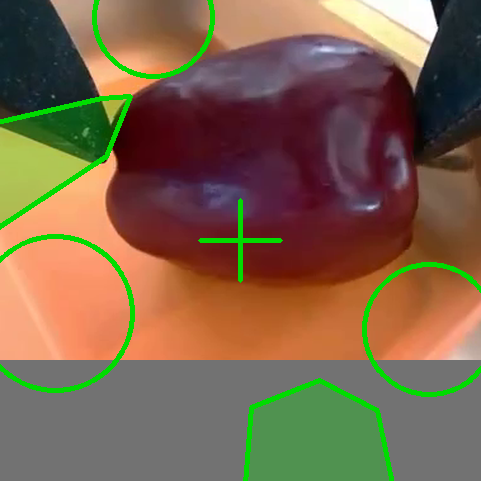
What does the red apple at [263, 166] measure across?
0.074 meters.

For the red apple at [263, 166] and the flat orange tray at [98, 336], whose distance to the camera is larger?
The flat orange tray.

